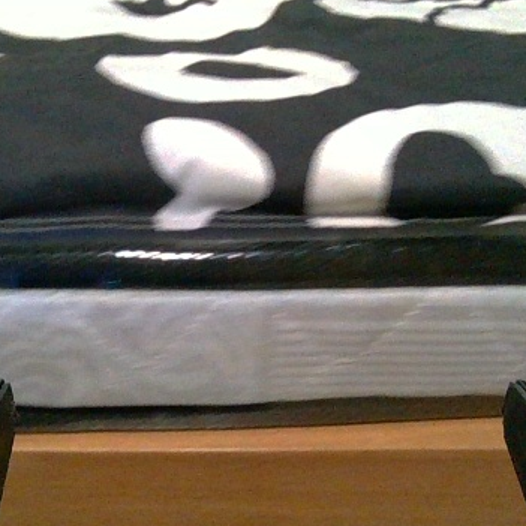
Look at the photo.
How far must the end effector travel sideways and vertically to aim directly at the black-and-white bedspread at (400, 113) (inches)? Digits only. Use signs: + is right and up.
2.8, 0.1

How much reach is still needed along the approach axis to get level with the black-and-white bedspread (inches)? Digits only.
6.7

